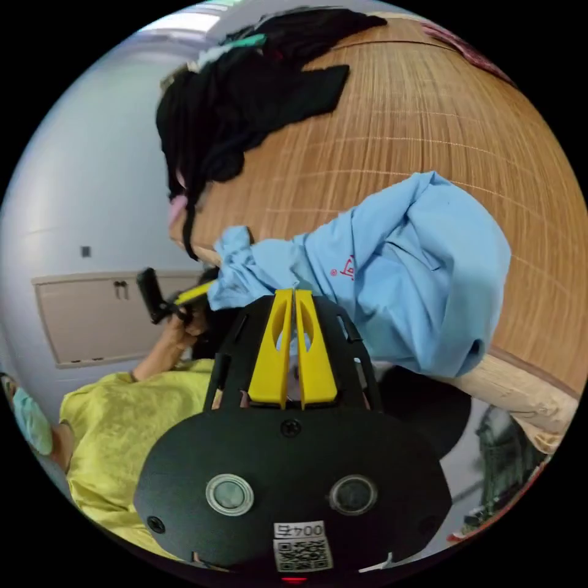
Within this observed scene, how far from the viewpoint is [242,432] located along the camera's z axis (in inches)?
1.66

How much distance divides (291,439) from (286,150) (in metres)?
0.44

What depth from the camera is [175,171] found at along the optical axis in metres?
0.45

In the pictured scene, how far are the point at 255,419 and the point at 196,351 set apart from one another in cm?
52.8

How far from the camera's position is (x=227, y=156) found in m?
0.38

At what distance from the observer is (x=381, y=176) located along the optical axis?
190mm

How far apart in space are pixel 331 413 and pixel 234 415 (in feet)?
0.11

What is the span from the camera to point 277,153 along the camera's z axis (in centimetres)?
30.8

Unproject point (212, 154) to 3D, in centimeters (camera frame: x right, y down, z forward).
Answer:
(-26.4, -45.4, 39.3)

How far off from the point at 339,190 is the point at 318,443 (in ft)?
0.96

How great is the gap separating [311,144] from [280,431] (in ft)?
1.31

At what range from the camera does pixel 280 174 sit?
0.31 m

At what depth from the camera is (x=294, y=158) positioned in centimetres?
28.0

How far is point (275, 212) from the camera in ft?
1.05

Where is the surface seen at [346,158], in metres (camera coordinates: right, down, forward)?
(0.083, -0.227, 0.217)

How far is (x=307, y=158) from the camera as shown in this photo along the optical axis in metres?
0.26

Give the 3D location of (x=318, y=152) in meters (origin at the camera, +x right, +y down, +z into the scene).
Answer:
(0.043, -0.265, 0.246)
